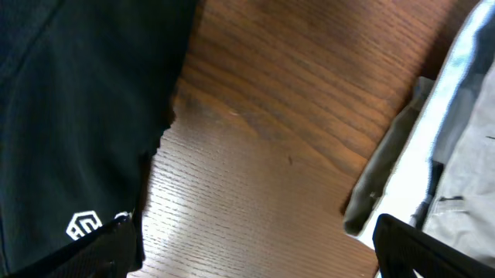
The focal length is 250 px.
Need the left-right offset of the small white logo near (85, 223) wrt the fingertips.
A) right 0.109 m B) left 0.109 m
B) left 0.109 m

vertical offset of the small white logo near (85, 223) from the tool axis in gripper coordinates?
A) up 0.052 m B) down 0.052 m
B) down 0.052 m

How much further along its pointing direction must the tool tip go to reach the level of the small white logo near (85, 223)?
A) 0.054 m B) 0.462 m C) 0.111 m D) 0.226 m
A) 0.054 m

